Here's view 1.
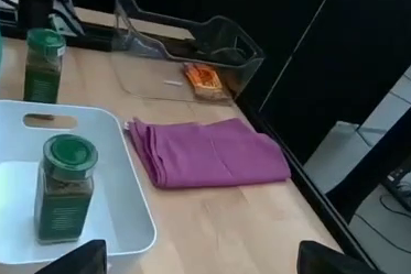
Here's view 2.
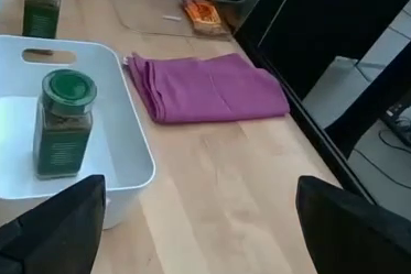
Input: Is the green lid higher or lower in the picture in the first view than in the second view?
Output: Lower
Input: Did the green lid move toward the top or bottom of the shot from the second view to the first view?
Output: Bottom
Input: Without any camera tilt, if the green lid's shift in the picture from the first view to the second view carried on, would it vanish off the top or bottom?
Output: Top
